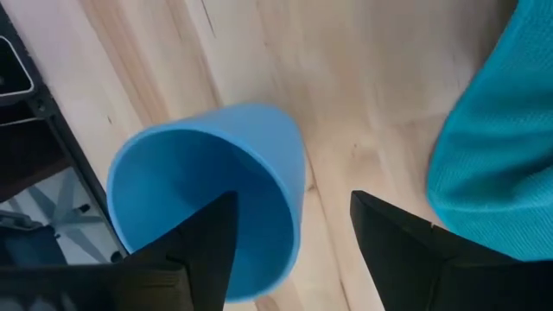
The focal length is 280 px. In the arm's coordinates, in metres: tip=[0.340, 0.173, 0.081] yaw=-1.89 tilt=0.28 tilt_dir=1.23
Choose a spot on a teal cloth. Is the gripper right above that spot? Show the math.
Teal cloth: at (490, 173)
Spot straight below the gripper: (327, 141)
Gap right in the picture ≈ 0.089 m
Gap up in the picture ≈ -0.004 m
Picture right, in the arm's axes = (cos(yaw), sin(yaw)) = (cos(-1.89), sin(-1.89)) = (-0.314, -0.949)
Picture up, in the arm's axes = (-sin(yaw), cos(yaw)) = (0.949, -0.314)
Move = gap right * picture right + gap up * picture up = 0.089 * (-0.314, -0.949) + (-0.004) * (0.949, -0.314) = (-0.032, -0.083) m
New position = tip + move = (0.340, 0.173) + (-0.032, -0.083) = (0.308, 0.090) m
Length of the move = sqrt((-0.032)^2 + (-0.083)^2) = 0.089 m
Lined up (within 0.02 m)? 0.089 >= 0.02, so no
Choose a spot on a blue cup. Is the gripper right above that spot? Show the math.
Blue cup: at (213, 168)
Spot straight below the gripper: (327, 141)
Gap right in the picture ≈ -0.066 m
Gap up in the picture ≈ -0.014 m
Picture right, in the arm's axes = (cos(yaw), sin(yaw)) = (cos(-1.89), sin(-1.89)) = (-0.314, -0.949)
Picture up, in the arm's axes = (-sin(yaw), cos(yaw)) = (0.949, -0.314)
Move = gap right * picture right + gap up * picture up = -0.066 * (-0.314, -0.949) + (-0.014) * (0.949, -0.314) = (0.007, 0.067) m
New position = tip + move = (0.340, 0.173) + (0.007, 0.067) = (0.347, 0.240) m
Length of the move = sqrt(0.007^2 + 0.067^2) = 0.067 m
Lined up (within 0.02 m)? 0.067 >= 0.02, so no
